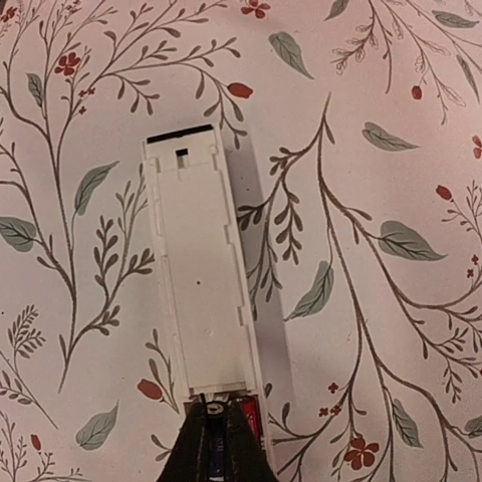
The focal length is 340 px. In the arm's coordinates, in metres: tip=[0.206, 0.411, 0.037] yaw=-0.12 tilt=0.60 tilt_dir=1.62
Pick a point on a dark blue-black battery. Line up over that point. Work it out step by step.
Dark blue-black battery: at (216, 412)
Where the gripper would land: (224, 386)
Offset right in the picture ≈ 0.001 m
Offset up in the picture ≈ 0.002 m
Picture right, in the arm's axes = (cos(yaw), sin(yaw)) = (cos(-0.12), sin(-0.12)) = (0.993, -0.120)
Picture up, in the arm's axes = (-sin(yaw), cos(yaw)) = (0.120, 0.993)
Move = offset right · picture right + offset up · picture up = 0.001 · (0.993, -0.120) + 0.002 · (0.120, 0.993) = (0.001, 0.002) m
Goal = tip + move = (0.206, 0.411) + (0.001, 0.002) = (0.207, 0.413) m
Length of the move = √(0.001² + 0.002²) = 0.002 m
Lined up before moving (within 0.02 m)? 0.002 < 0.02, so yes
